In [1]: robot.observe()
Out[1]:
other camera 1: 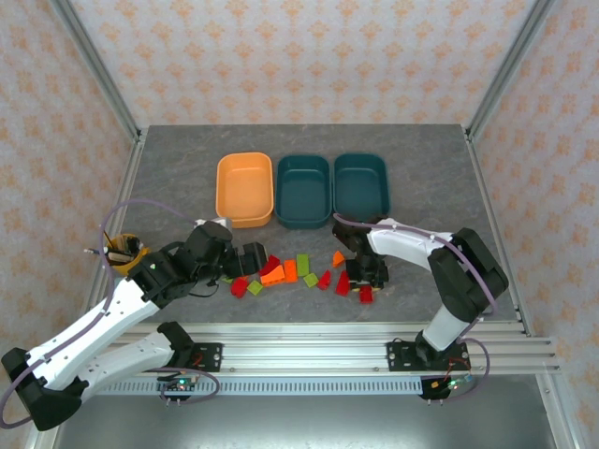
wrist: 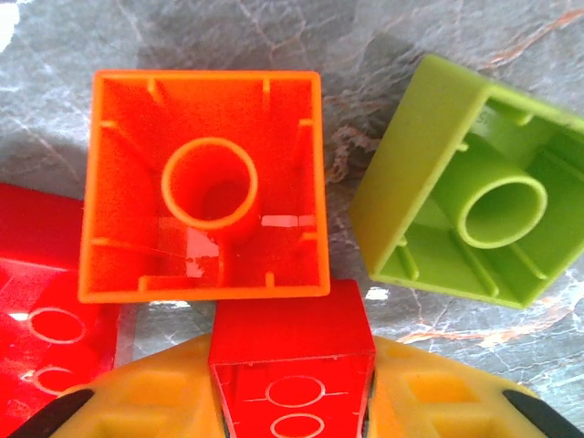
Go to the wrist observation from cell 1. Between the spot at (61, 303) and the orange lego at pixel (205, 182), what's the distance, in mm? Approximately 31 mm.
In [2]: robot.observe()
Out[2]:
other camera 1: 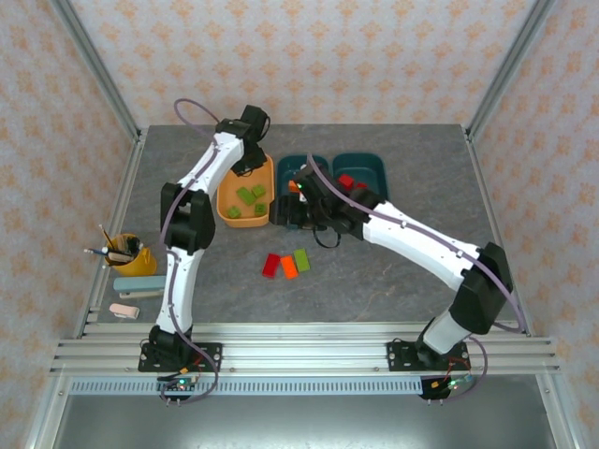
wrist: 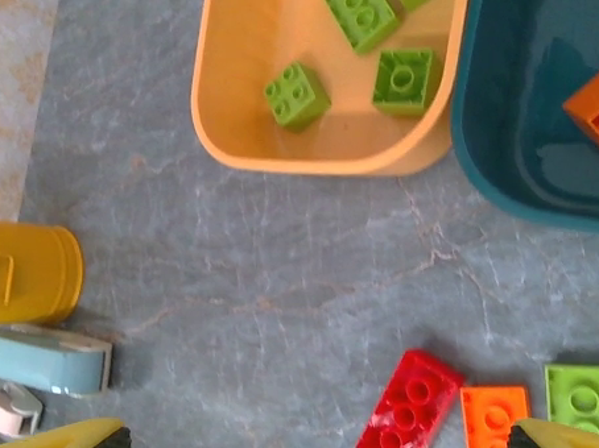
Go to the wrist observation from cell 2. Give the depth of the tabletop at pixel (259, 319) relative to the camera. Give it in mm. Approximately 352 mm.
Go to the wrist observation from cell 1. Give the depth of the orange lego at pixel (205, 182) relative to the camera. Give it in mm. Approximately 64 mm.
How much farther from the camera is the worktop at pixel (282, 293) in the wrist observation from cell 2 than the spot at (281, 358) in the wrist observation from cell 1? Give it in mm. 277 mm.
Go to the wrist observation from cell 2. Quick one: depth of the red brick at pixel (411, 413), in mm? Approximately 268 mm.
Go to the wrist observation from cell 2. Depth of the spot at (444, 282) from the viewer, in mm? Approximately 284 mm.
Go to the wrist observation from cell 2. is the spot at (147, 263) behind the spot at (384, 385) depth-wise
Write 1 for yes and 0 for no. 1
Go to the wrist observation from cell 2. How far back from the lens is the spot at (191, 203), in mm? Approximately 401 mm.
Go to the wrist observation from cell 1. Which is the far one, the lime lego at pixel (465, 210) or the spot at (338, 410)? The spot at (338, 410).
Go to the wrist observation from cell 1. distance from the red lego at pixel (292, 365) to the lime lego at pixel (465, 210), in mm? Approximately 44 mm.
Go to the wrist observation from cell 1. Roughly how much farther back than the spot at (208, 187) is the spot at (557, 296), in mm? Approximately 32 mm.
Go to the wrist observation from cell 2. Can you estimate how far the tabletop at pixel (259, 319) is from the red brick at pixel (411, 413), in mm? Approximately 126 mm.
